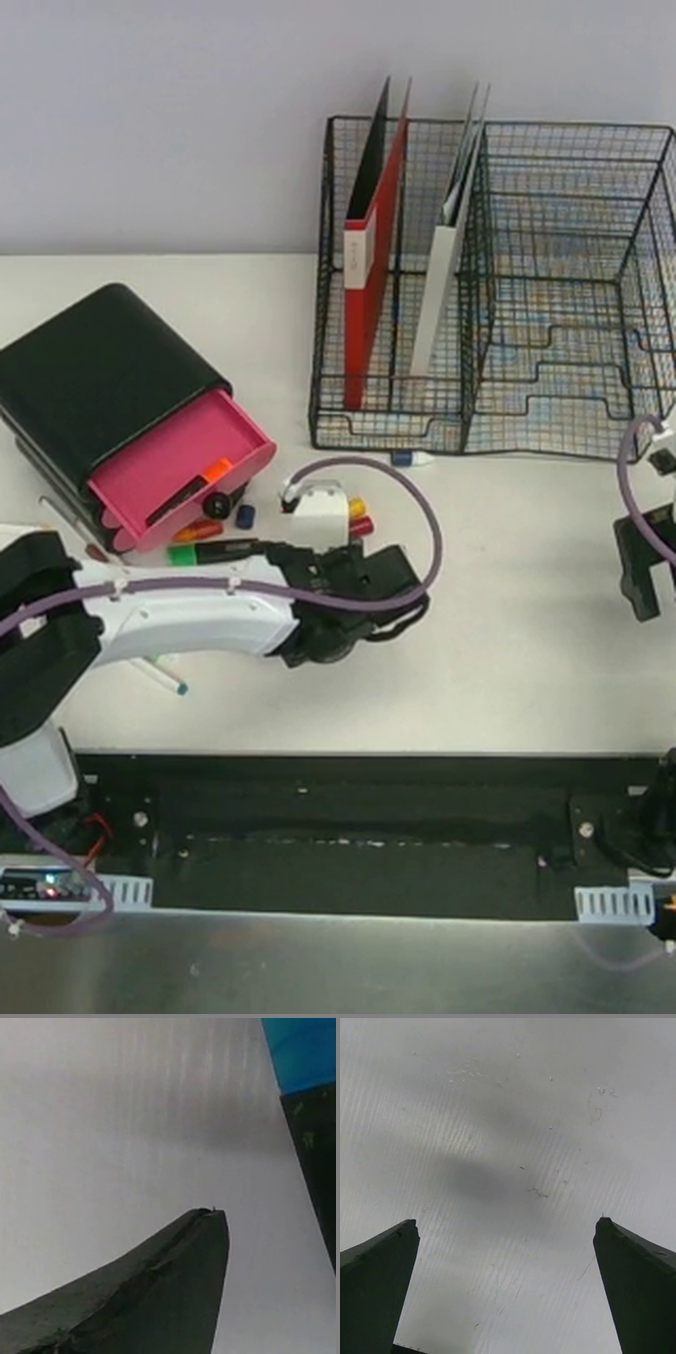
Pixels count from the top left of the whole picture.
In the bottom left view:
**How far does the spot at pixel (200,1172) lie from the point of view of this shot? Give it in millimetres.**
182 mm.

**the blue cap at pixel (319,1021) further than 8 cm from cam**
Yes.

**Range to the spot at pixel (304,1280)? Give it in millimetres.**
176 mm.

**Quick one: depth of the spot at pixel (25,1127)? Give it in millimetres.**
201 mm.

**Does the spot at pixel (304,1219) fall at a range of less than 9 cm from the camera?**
No.

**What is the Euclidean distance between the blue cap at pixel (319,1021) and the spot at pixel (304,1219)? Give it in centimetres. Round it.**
6 cm.

